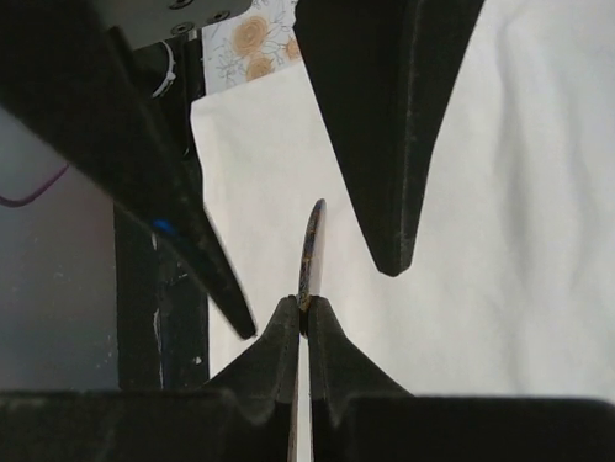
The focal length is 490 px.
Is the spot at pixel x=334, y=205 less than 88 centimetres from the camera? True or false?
True
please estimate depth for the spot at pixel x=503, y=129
32.5 centimetres
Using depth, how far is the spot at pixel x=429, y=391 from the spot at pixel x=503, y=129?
18.1 centimetres
